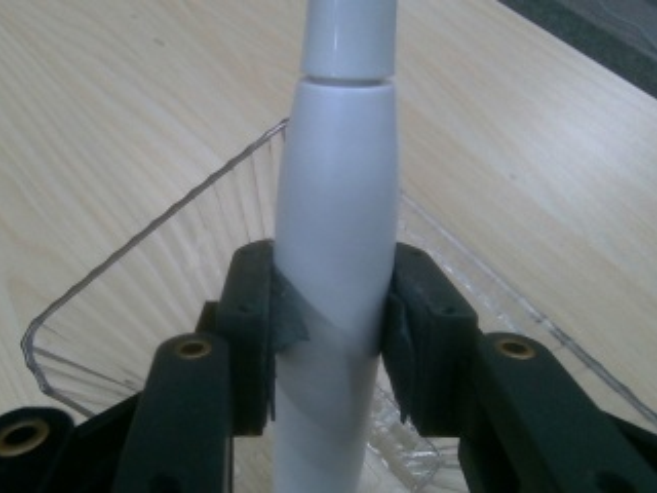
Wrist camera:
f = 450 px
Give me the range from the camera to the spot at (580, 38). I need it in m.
1.202 metres
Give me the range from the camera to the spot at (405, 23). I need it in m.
0.304 metres
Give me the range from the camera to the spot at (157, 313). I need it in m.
0.202 metres
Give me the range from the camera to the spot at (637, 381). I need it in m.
0.218 metres
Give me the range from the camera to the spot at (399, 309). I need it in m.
0.088 metres
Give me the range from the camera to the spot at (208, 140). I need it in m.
0.247 metres
